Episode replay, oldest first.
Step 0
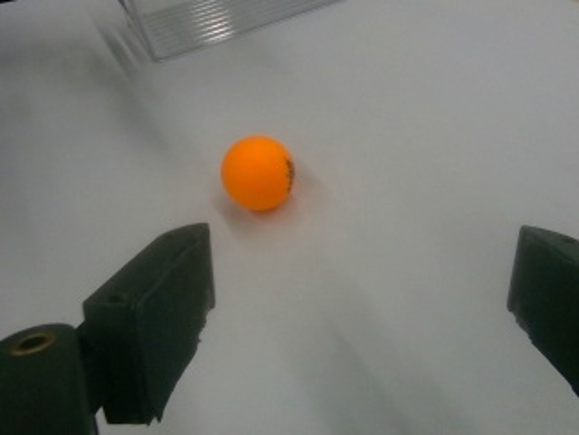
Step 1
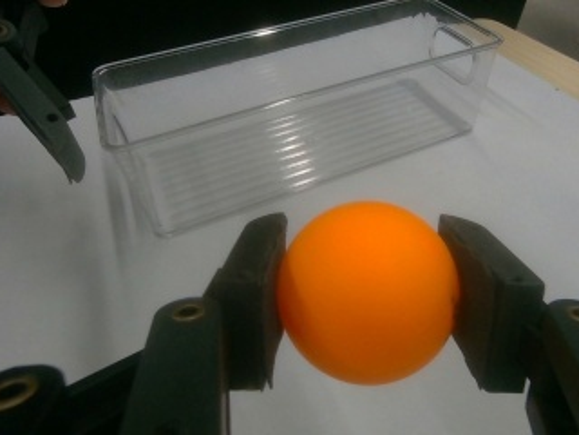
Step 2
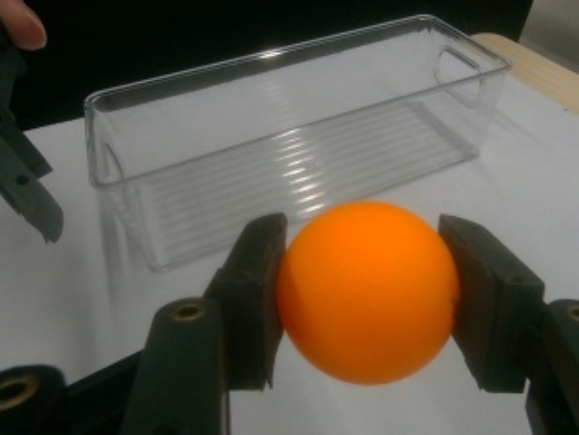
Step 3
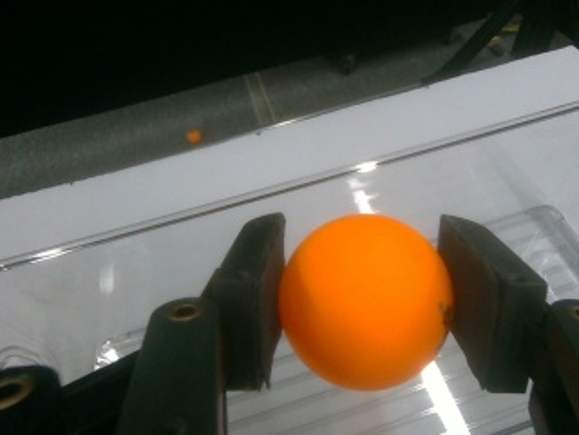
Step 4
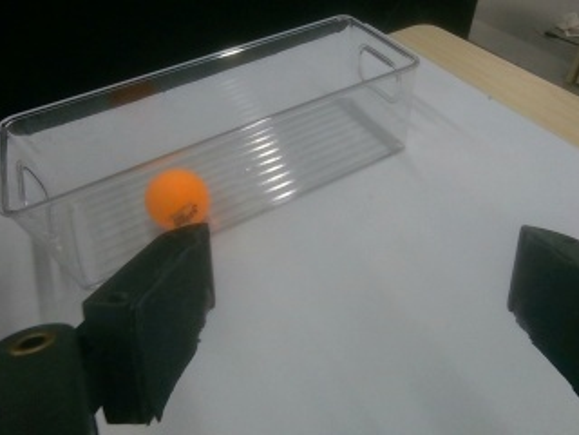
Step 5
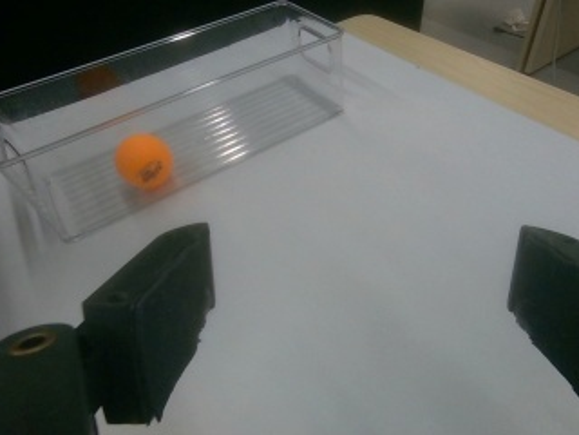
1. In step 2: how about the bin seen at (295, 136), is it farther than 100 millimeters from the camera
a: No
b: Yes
b: Yes
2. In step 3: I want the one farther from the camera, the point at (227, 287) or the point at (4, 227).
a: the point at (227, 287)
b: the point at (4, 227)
b: the point at (4, 227)
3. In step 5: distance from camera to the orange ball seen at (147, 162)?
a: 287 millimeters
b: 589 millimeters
a: 287 millimeters
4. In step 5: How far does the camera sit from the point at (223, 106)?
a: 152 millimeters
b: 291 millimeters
b: 291 millimeters
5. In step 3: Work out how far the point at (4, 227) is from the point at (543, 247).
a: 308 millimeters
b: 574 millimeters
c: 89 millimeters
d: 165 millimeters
a: 308 millimeters
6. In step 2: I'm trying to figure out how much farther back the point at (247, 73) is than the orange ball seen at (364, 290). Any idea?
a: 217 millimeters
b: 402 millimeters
a: 217 millimeters
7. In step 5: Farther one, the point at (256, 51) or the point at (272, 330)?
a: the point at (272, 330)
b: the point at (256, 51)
b: the point at (256, 51)
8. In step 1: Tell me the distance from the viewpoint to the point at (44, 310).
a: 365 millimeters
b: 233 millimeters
b: 233 millimeters
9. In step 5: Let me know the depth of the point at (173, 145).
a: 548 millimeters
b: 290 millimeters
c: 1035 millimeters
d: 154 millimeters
b: 290 millimeters
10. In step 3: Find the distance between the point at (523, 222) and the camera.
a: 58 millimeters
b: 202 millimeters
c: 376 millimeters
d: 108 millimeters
b: 202 millimeters
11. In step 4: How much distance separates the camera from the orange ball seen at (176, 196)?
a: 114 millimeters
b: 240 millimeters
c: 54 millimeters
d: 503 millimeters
b: 240 millimeters
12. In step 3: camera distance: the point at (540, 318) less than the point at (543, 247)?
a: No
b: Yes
b: Yes
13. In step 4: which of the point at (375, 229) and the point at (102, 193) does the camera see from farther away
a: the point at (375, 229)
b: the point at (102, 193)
a: the point at (375, 229)
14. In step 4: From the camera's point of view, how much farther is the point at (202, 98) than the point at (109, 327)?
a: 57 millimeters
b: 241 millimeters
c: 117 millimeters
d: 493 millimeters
b: 241 millimeters
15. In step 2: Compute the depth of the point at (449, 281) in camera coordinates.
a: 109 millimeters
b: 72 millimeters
b: 72 millimeters
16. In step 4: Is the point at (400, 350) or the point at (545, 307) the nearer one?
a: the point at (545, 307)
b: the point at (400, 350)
a: the point at (545, 307)
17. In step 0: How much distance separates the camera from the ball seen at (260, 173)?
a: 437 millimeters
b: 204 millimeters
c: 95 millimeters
b: 204 millimeters
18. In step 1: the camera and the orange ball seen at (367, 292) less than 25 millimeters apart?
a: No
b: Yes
a: No
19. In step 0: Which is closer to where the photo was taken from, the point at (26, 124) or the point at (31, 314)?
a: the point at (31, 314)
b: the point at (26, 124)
a: the point at (31, 314)
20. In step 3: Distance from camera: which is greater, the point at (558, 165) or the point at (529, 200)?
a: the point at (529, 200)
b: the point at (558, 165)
a: the point at (529, 200)
